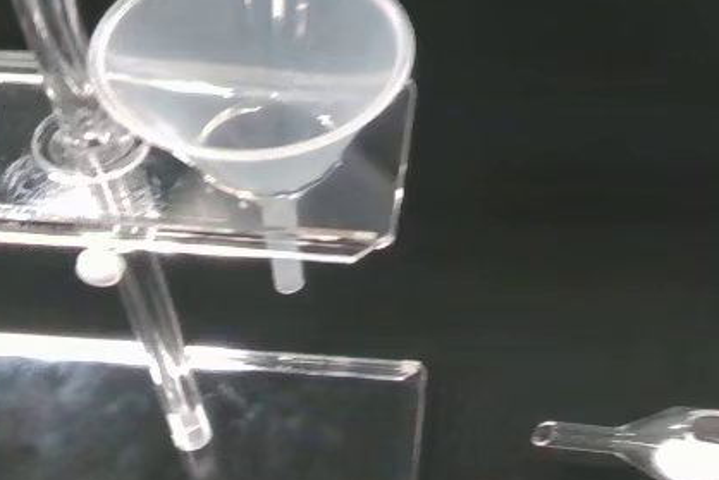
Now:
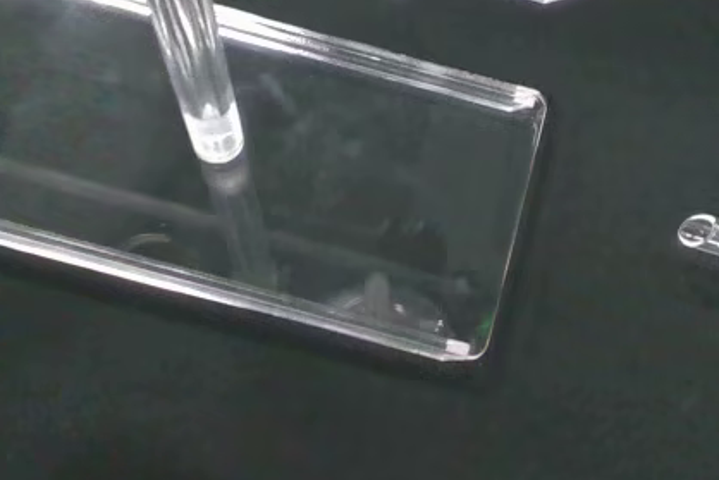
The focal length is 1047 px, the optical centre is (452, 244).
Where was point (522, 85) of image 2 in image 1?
[407, 359]
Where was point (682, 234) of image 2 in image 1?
[534, 439]
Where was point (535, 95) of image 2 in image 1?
[418, 365]
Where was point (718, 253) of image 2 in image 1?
[561, 447]
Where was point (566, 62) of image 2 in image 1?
[437, 339]
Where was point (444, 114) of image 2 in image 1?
[354, 389]
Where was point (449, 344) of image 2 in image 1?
out of view
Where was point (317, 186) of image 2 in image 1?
[268, 454]
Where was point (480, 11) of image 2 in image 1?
[371, 316]
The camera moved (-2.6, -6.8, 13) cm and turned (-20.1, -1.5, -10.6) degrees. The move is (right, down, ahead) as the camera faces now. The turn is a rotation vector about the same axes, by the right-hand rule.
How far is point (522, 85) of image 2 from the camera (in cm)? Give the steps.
In image 1: (407, 359)
Lens distortion: small
Without the rotation = (407, 359) rotated by (20.1, 1.5, 10.6) degrees = (448, -20)
Disparity in y = -20 - 85 = -105 px
Pixels from centre = -20 - 244 = -264 px
Depth = (focal length * move down - pixels from centre * move ahead) / disparity = (1047 * (-6.8) - (-264) * 13) / (-105) = (-7119.6 - (-3432)) / (-105) = -3687.6 / (-105) = 35.1 cm
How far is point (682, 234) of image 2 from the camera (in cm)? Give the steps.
In image 1: (534, 439)
Lens distortion: small
Without the rotation = (534, 439) rotated by (20.1, 1.5, 10.6) degrees = (558, 84)
Disparity in y = 84 - 234 = -150 px
Pixels from centre = 84 - 244 = -160 px
Depth = (focal length * move down - pixels from centre * move ahead) / disparity = (1047 * (-6.8) - (-160) * 13) / (-150) = (-7119.6 - (-2080)) / (-150) = -5039.6 / (-150) = 33.6 cm
